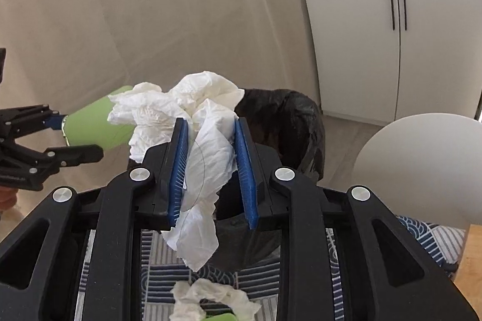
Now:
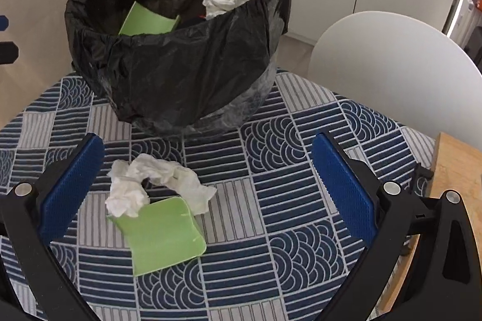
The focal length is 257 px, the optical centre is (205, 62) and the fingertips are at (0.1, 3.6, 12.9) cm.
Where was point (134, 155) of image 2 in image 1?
[193, 278]
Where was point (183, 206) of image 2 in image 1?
[233, 320]
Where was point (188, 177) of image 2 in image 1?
[239, 296]
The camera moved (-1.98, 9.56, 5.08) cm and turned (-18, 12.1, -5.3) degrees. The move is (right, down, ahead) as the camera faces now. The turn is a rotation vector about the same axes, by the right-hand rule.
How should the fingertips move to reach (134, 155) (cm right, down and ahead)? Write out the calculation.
In image 1: (193, 278)
Lens distortion: too large to triangulate
Estimated depth ≈ 31.2 cm
Right of the camera ≈ -9.3 cm
Down from the camera ≈ 12.3 cm
From the fingertips = (right, down, depth) - fingertips = (-9.3, 12.3, 31.2) - (0.1, 3.6, 12.9) = (-9.4, 8.7, 18.3) cm
Would the fingertips close on that exact spot? no
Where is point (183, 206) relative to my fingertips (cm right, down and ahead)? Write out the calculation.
In image 1: (233, 320)
Lens distortion: too large to triangulate
Estimated depth ≈ 21.9 cm
Right of the camera ≈ -2.0 cm
Down from the camera ≈ 13.9 cm
From the fingertips = (right, down, depth) - fingertips = (-2.0, 13.9, 21.9) - (0.1, 3.6, 12.9) = (-2.1, 10.3, 9.0) cm
Would the fingertips close on that exact spot? no
